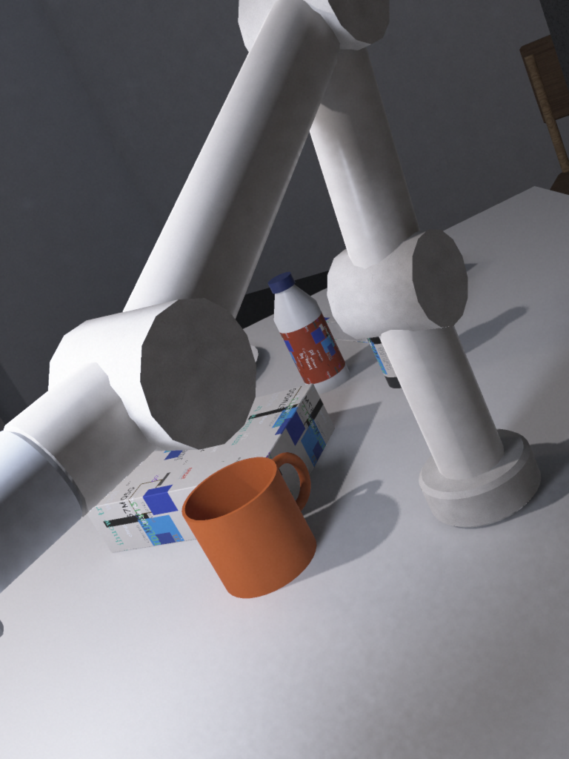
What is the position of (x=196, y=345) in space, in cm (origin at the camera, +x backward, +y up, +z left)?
(-38.6, 1.6, 4.1)

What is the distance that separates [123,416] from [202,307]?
63 millimetres

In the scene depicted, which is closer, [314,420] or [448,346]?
[448,346]

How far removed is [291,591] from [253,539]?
5.4cm

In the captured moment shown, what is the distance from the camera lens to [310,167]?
4257mm

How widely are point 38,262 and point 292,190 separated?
1348mm

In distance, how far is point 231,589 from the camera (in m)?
0.710

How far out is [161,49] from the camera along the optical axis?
427.7 centimetres

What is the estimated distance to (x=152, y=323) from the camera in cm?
36.9

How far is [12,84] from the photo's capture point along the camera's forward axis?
13.867 ft

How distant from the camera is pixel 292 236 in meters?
4.525

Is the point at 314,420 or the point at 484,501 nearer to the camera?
the point at 484,501

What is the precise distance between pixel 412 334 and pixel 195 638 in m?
0.307

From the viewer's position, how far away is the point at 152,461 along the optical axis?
90.1cm

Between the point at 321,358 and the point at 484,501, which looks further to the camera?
the point at 321,358

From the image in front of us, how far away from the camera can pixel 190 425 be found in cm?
38.0

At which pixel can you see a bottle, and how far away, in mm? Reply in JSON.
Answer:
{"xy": [307, 336], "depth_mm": 988}

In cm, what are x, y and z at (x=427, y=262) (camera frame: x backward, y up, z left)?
(-58.0, 8.1, -9.9)
